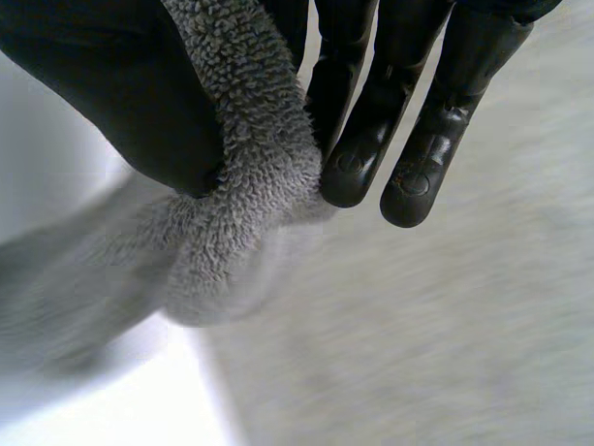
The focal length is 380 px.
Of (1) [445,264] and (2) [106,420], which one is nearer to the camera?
(2) [106,420]

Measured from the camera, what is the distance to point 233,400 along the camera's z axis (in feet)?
1.986

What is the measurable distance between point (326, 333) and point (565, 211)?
0.382 m

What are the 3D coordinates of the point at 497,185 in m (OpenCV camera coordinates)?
(0.290, -0.054, 0.554)

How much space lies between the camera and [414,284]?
1.864 feet

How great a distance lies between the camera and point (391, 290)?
57.3 cm

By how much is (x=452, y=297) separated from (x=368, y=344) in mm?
140

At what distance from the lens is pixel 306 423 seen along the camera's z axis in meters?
0.586

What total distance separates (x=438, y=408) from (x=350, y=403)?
126 mm

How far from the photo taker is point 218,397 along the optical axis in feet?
1.999

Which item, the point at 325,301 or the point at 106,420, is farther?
the point at 325,301

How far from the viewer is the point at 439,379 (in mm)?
558

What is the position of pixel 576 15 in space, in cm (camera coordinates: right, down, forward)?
(39.8, -29.5, 54.4)

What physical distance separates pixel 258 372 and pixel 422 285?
28.5cm

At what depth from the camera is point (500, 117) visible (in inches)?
21.91

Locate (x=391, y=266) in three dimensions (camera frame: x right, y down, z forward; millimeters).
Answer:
(141, 64, 574)

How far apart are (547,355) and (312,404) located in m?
0.340

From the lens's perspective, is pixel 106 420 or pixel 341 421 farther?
pixel 341 421

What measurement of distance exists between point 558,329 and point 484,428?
0.173 m

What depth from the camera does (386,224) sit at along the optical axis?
1.895ft

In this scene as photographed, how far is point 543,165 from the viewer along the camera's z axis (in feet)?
1.788
